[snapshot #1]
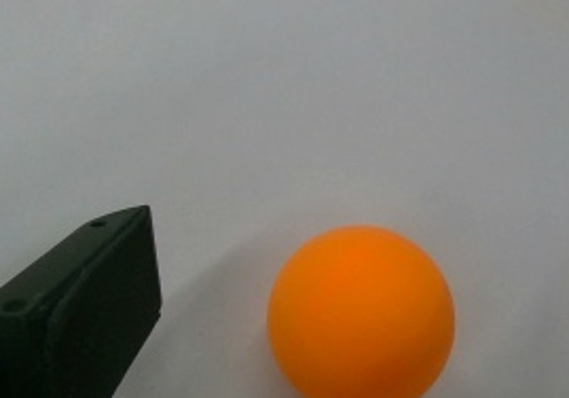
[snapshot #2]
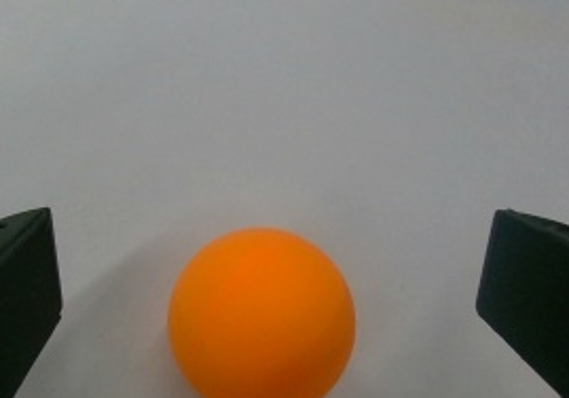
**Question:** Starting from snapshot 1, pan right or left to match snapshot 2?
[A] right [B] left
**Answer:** A

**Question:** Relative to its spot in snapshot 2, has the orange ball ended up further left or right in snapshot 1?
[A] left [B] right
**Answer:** B

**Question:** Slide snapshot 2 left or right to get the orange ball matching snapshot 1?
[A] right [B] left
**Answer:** A

